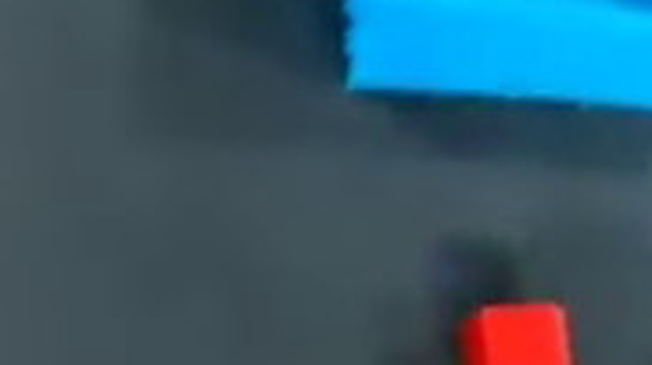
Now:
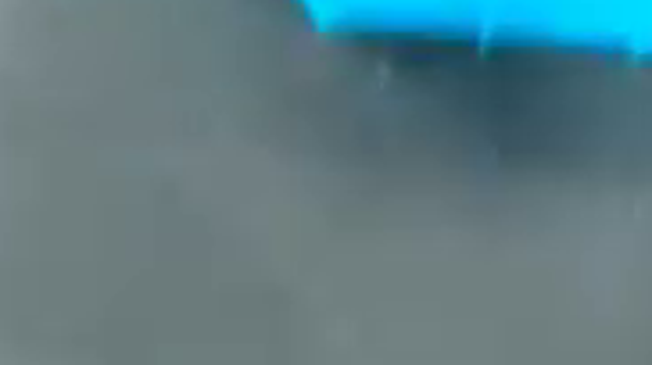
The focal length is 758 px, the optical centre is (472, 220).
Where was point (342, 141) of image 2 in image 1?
[366, 148]
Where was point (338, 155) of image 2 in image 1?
[365, 155]
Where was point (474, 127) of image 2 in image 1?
[435, 138]
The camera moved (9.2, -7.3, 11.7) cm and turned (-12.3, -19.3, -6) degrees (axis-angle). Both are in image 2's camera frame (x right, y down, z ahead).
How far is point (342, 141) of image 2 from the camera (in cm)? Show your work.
In image 1: (366, 148)
Lens distortion: small
With the camera's turn undone = (366, 148) rotated by (12.3, 19.3, 6) degrees = (643, -23)
Shift in x = 643 - 342 = 301 px
Pixels from centre = 643 - 472 = 171 px
Depth = (focal length · move right - pixels from centre · move ahead) / shift = (758 · 9.2 - 171 · 11.7) / 301 = (6973.6 - 2000.7) / 301 = 4972.9 / 301 = 16.5 cm
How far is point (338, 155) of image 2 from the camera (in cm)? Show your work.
In image 1: (365, 155)
Lens distortion: small
With the camera's turn undone = (365, 155) rotated by (12.3, 19.3, 6) degrees = (641, -15)
Shift in x = 641 - 338 = 303 px
Pixels from centre = 641 - 472 = 169 px
Depth = (focal length · move right - pixels from centre · move ahead) / shift = (758 · 9.2 - 169 · 11.7) / 303 = (6973.6 - 1977.3) / 303 = 4996.3 / 303 = 16.5 cm
